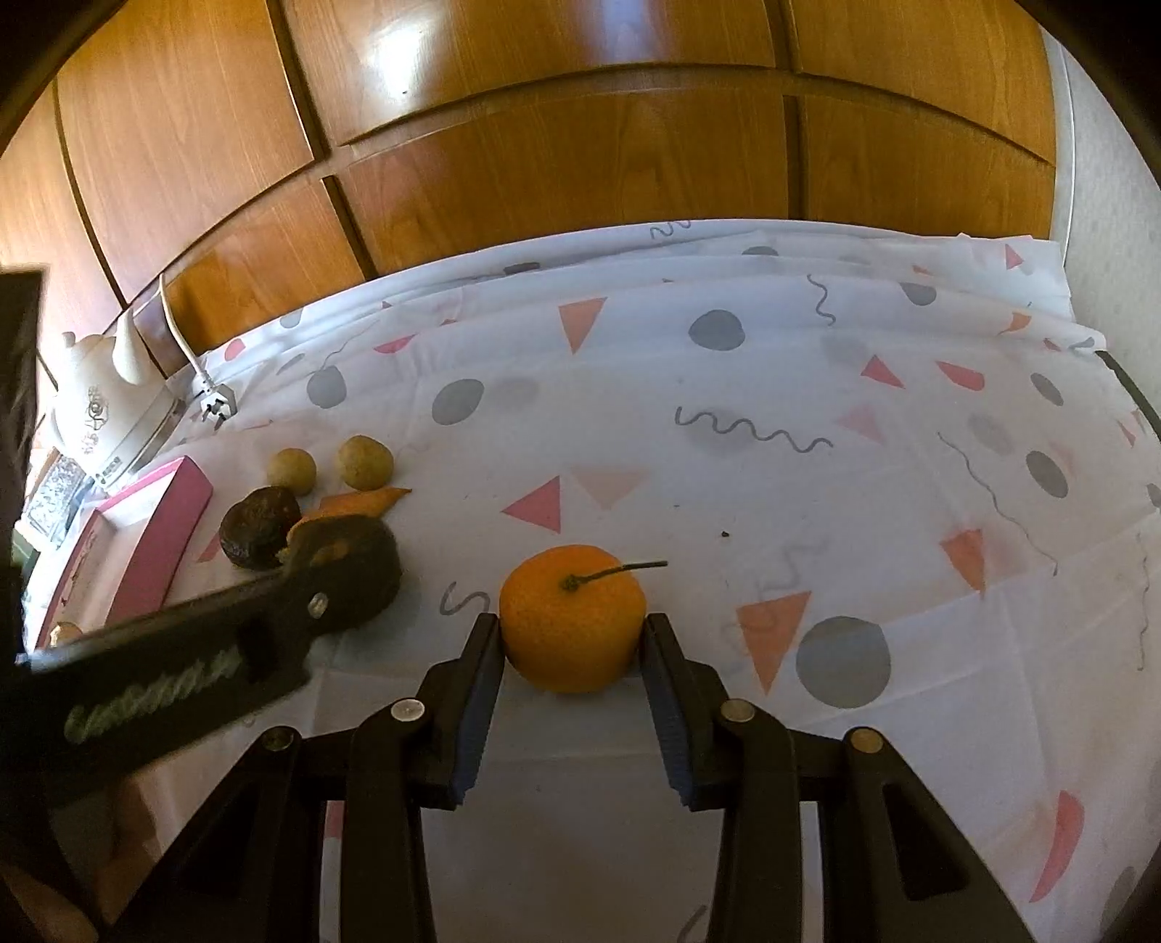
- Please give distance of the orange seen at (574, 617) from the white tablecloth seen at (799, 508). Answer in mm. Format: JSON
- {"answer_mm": 93}
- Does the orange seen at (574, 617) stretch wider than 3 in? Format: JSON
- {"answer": false}
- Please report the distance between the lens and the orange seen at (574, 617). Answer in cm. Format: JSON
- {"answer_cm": 10.4}
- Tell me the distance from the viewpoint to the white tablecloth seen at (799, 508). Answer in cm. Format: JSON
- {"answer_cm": 14.4}
